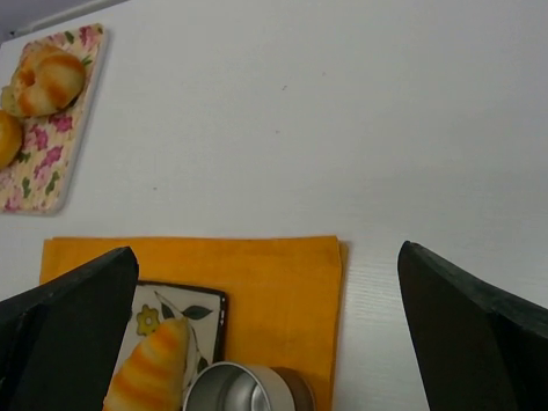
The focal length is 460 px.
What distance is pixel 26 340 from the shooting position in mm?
88

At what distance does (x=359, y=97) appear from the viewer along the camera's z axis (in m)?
0.433

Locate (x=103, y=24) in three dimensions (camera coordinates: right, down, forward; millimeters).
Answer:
(-261, -277, 697)

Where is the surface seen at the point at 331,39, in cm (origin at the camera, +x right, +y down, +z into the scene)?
(6.0, -17.2, 46.9)

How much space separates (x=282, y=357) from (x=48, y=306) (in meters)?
0.324

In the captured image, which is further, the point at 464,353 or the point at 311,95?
the point at 311,95

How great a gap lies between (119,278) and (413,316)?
0.087 m

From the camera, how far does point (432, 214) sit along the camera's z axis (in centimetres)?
36.9

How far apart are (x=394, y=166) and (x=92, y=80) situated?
473 mm

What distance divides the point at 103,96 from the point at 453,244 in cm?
51.3

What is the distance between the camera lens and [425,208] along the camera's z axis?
1.223 feet

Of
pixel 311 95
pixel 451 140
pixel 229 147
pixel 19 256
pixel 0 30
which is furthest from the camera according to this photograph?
pixel 0 30

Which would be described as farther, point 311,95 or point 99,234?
point 99,234

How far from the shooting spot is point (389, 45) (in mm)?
432

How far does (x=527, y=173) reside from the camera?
340 millimetres

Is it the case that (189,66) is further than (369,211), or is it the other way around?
(189,66)

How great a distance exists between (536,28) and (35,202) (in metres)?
0.642

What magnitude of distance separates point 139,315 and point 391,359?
0.864ft

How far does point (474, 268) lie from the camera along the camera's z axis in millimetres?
342

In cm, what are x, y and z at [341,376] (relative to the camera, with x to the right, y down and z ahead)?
(5.4, 13.8, 37.1)

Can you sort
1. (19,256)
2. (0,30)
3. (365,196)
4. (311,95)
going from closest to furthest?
(365,196) < (311,95) < (19,256) < (0,30)

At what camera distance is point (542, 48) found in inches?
14.12

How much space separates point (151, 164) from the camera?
21.87 inches
